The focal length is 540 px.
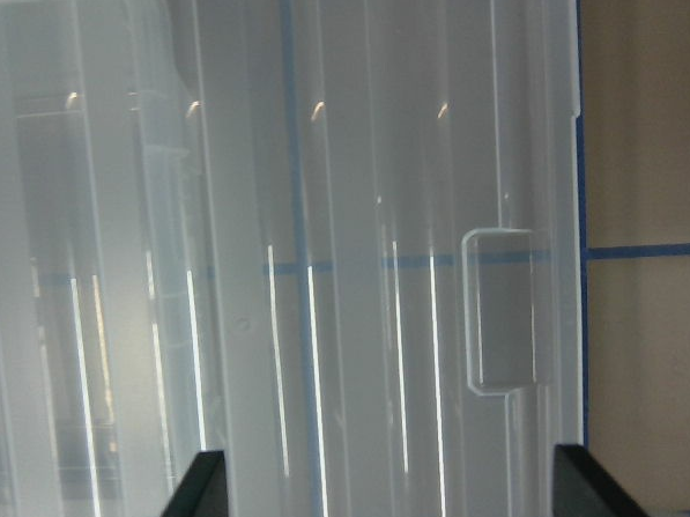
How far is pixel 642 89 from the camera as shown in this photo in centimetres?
44.1

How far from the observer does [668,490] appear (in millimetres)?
464

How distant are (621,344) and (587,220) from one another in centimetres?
11.0

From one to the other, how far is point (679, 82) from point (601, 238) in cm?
14.1

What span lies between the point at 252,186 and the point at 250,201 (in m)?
0.01

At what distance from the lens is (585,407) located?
1.506 feet

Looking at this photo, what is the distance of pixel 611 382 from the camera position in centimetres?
45.9

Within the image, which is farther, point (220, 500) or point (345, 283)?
point (345, 283)

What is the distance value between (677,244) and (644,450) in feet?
0.59

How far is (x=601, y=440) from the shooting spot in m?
0.46

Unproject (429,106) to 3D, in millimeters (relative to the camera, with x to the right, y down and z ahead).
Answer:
(70, -125, 447)

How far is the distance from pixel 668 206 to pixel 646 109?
0.271 feet

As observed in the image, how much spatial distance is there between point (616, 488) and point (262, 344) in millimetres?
368

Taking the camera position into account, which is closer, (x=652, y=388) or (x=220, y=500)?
(x=220, y=500)

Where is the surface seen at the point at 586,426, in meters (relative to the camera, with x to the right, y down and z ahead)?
(0.209, 0.145, 0.461)

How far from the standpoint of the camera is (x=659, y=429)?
461 mm

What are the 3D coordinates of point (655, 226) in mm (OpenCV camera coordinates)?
(260, -27, 449)

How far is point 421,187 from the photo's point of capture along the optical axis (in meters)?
0.45

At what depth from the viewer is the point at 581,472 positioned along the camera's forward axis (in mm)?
127

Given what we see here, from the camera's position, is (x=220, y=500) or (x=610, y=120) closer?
(x=220, y=500)

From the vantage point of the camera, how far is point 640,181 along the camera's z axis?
44.7 cm
